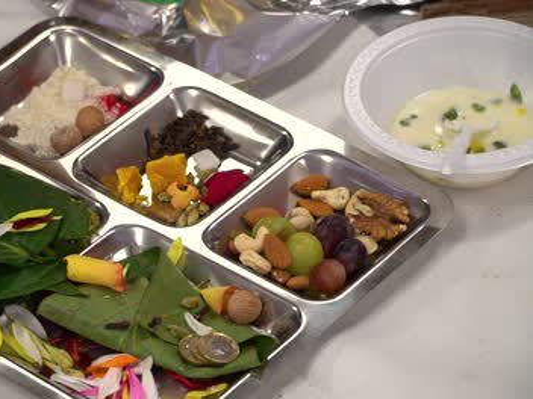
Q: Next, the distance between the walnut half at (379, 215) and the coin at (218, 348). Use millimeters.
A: 140 millimeters.
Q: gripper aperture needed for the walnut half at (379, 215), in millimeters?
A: 26 millimeters.
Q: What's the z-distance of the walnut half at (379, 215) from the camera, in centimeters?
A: 93.1 centimeters.
